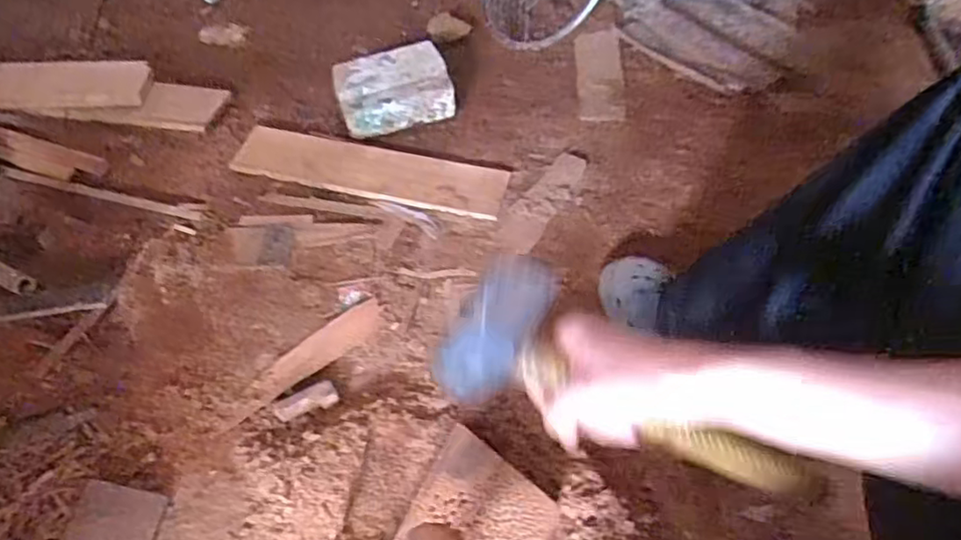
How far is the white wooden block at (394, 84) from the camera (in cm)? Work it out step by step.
Opposite edges: (338, 105), (450, 77)
Actual size across the view ~ 17.7 cm
Size in the image = sqrt((450 - 338)**2 + (105 - 77)**2) = 115 px
Focal length ~ 650 px
Depth = focal length * actual size / size in the image = 650 * 17.7 / 115 = 100.0 cm
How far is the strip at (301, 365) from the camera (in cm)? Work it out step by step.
Opposite edges: (221, 427), (383, 312)
Actual size across the view ~ 23.8 cm
Size in the image = sqrt((383 - 221)**2 + (427 - 312)**2) = 199 px
Depth = focal length * actual size / size in the image = 650 * 23.8 / 199 = 77.7 cm
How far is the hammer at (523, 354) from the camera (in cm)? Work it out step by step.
Opposite edges: (490, 267), (790, 493)
Actual size across the view ~ 24.4 cm
Size in the image = sqrt((790 - 490)**2 + (493 - 267)**2) = 376 px
Depth = focal length * actual size / size in the image = 650 * 24.4 / 376 = 42.2 cm
